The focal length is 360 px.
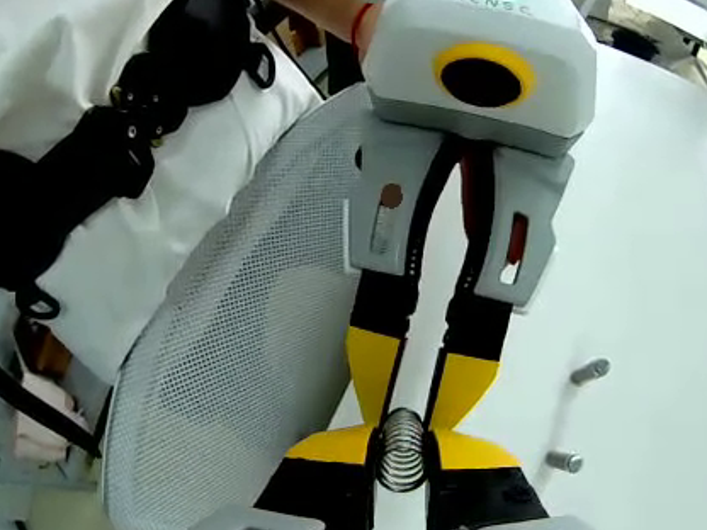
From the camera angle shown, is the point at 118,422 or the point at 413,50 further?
the point at 118,422

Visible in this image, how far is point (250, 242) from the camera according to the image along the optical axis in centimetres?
28.9

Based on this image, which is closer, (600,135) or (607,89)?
(600,135)

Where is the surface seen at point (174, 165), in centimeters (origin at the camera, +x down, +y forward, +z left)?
(-5.4, 17.8, 10.1)

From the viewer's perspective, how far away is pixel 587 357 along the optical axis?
0.916 ft

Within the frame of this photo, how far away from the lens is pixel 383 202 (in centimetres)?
13.1

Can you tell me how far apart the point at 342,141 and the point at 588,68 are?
270 millimetres

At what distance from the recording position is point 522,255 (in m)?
0.120

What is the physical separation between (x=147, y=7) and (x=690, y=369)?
51.5 centimetres

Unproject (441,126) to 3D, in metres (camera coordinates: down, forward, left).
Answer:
(-0.051, 0.124, -0.032)

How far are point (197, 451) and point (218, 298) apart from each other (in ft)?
0.406

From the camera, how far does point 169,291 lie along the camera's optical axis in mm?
243

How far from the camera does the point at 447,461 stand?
85 mm

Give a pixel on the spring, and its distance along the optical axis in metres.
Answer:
(403, 457), 0.099 metres

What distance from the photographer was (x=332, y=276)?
340 millimetres

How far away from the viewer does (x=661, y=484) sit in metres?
0.198

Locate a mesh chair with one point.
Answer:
(243, 335)

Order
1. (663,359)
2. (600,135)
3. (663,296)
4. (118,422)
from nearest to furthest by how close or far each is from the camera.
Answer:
(118,422)
(663,359)
(663,296)
(600,135)

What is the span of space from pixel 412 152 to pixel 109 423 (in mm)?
249
